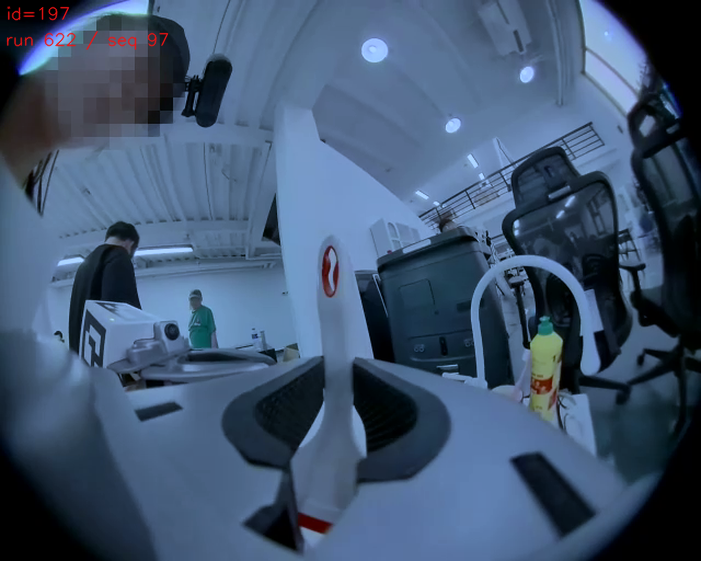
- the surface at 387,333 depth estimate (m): 1.121
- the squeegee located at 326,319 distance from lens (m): 0.107
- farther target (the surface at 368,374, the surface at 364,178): surface at 364,178
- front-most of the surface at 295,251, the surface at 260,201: surface at 295,251
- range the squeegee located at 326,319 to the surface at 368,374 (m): 0.043
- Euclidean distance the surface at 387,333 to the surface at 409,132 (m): 5.288
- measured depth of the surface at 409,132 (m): 3.503
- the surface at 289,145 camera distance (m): 0.728
